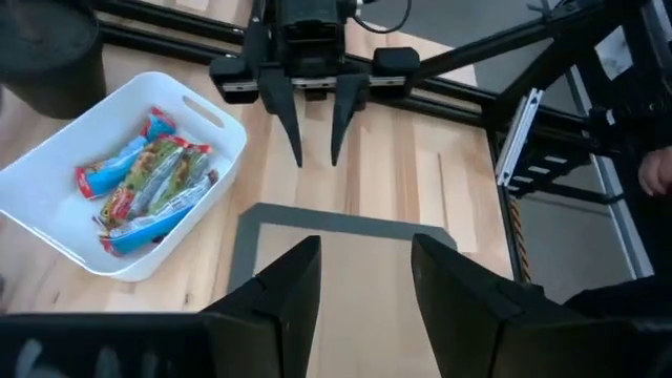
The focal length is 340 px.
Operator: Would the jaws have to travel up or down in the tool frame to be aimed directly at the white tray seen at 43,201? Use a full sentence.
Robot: For pointing at the white tray seen at 43,201, the required vertical shift in the gripper's frame is down.
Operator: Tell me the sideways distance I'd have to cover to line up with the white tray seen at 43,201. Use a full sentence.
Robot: Measured left/right from the fingertips, the white tray seen at 43,201 sits 304 mm to the left.
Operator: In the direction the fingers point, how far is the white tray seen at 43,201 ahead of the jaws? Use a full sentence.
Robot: Along the tool axis, the white tray seen at 43,201 sits beyond the tool tip by 214 mm.
